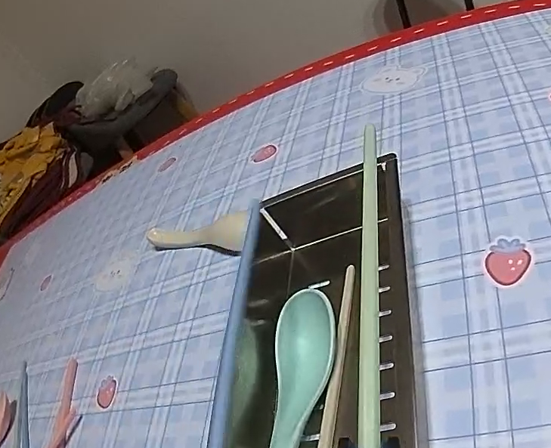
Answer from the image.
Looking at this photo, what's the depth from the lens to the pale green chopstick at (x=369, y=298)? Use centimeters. 14.5 cm.
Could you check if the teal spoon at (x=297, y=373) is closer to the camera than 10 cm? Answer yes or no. No.
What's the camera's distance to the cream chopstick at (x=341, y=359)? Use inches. 8.4 in.
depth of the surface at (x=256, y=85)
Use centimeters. 136.2 cm.
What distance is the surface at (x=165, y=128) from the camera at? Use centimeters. 141.7 cm.
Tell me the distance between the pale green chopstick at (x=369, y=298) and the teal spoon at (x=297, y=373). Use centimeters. 9.2 cm.
